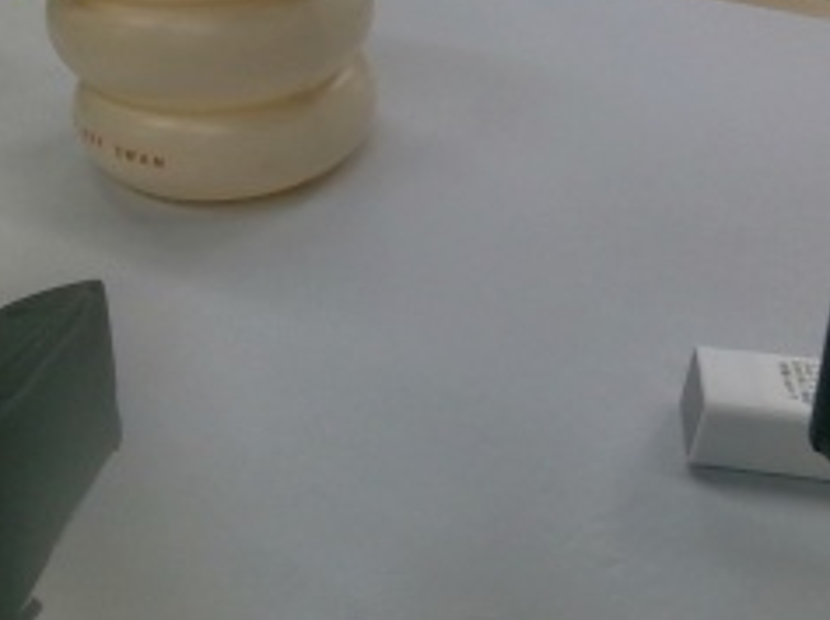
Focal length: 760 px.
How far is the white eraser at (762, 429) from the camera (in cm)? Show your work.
Actual size ~ 2.4 cm
Edge pixels: (757, 471), (771, 357)
Apparent size = sqrt((771 - 757)**2 + (471 - 357)**2) = 115 px
Distance = focal length * actual size / apparent size = 760 * 2.4 / 115 = 15.9 cm
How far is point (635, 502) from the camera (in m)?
0.156
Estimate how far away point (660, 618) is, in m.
0.137
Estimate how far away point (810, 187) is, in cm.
24.9
